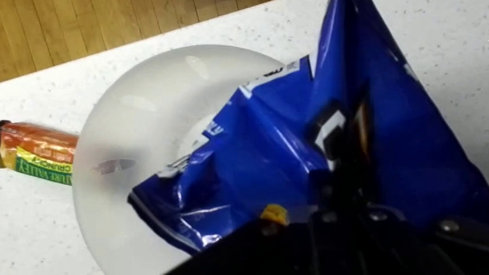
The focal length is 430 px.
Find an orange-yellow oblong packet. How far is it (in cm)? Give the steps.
Pixel: (38, 151)
Edges: (28, 174), (40, 126)
Size in pixels = √((40 - 28)² + (174 - 126)²) = 49 px
Physical size ≈ 4.4 cm
Depth = focal length × physical size / size in pixels = 430 × 4.4 / 49 = 38.6 cm
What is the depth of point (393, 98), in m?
0.155
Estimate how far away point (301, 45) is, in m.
0.350
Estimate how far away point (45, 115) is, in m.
0.392
